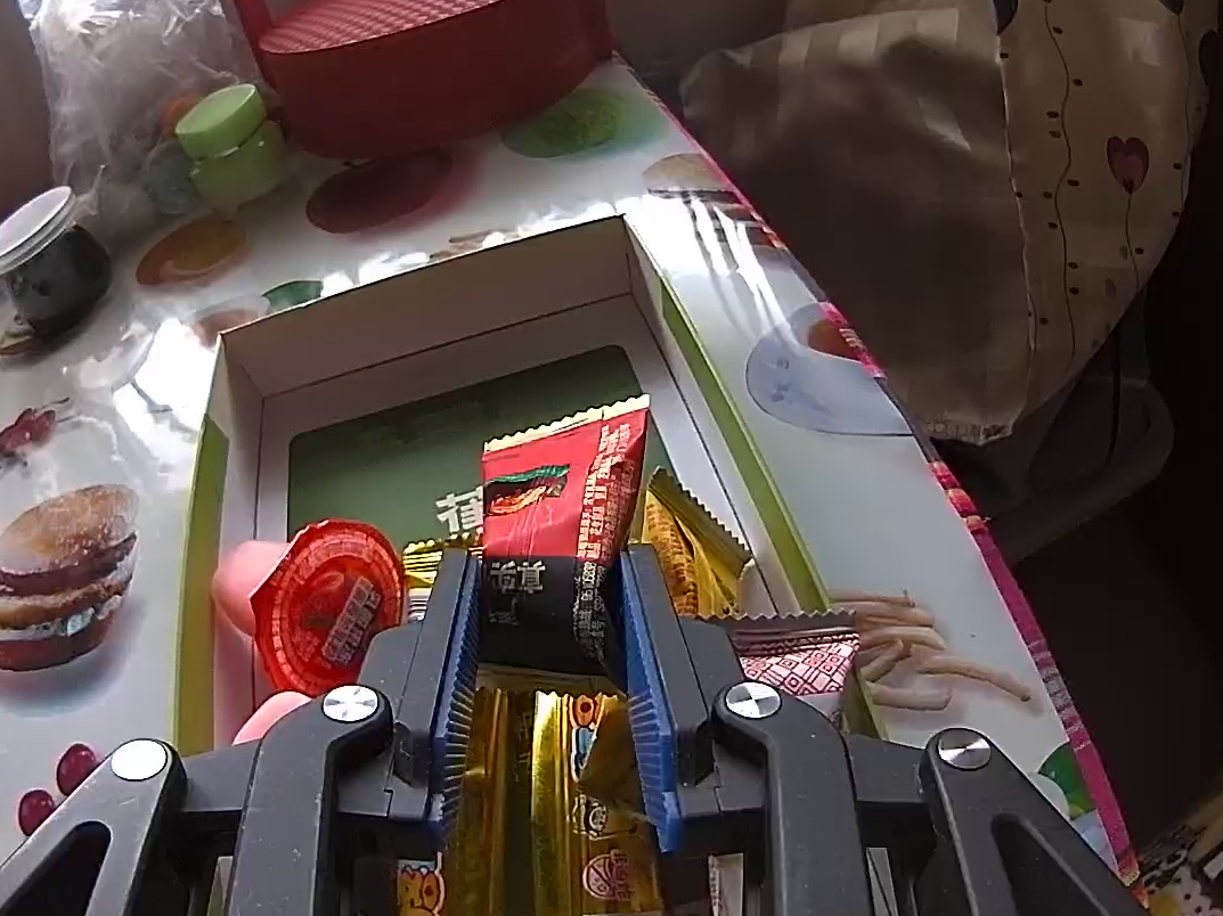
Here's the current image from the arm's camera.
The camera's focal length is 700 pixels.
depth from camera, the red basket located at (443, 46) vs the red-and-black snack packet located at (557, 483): farther
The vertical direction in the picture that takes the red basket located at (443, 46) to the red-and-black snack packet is down.
